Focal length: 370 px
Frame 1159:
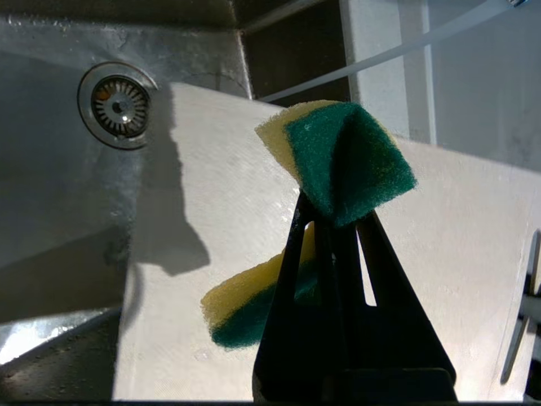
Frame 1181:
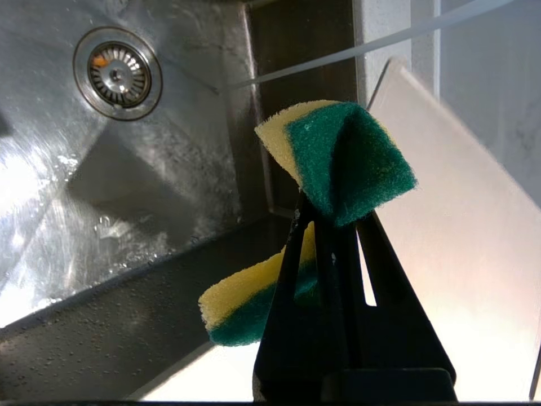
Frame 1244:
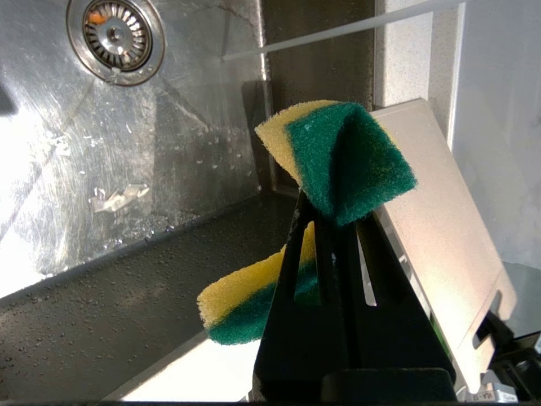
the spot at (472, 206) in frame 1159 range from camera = 11.5 inches
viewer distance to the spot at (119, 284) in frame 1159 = 20.6 inches
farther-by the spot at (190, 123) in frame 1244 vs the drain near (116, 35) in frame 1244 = 3.5 inches
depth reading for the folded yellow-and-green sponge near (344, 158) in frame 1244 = 4.3 inches
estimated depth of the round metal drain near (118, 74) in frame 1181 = 19.9 inches
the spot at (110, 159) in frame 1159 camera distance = 20.4 inches
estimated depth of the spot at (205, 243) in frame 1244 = 20.5 inches
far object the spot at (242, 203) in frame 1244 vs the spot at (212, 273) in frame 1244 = the spot at (242, 203) in frame 1244
